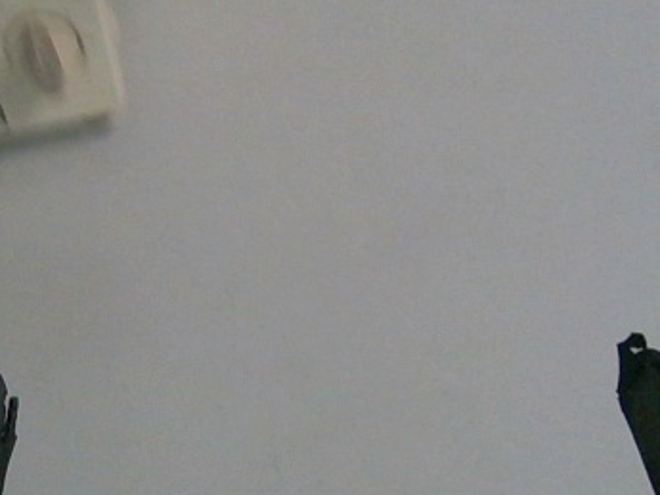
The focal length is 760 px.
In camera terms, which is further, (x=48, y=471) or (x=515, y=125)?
(x=515, y=125)

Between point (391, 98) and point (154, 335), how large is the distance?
20.9 centimetres

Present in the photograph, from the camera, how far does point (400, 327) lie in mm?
365

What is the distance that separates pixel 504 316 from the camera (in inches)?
14.65

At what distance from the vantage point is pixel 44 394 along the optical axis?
33.5 centimetres

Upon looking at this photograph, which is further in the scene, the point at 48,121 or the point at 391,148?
the point at 391,148

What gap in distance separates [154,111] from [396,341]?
20.6 centimetres

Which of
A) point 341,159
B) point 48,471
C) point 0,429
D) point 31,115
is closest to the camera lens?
point 0,429

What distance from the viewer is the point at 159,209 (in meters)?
0.404

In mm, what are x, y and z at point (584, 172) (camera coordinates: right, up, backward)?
(135, 41, -431)

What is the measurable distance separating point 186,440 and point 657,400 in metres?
0.254

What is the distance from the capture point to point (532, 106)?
0.465 metres

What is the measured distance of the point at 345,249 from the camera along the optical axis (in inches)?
15.49

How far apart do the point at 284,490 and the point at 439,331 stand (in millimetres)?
104

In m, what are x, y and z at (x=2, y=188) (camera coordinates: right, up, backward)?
(-0.184, 0.033, -0.407)

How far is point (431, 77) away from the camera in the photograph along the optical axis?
47.9 centimetres

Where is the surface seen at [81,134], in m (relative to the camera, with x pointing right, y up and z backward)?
(-0.148, 0.067, -0.435)

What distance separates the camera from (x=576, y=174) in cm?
43.1

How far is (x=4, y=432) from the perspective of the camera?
0.326 ft

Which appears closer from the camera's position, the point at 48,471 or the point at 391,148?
the point at 48,471

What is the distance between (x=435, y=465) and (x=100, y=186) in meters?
0.227

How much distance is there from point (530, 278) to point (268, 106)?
0.595ft

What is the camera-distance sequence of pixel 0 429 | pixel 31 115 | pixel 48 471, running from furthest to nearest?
pixel 31 115 → pixel 48 471 → pixel 0 429
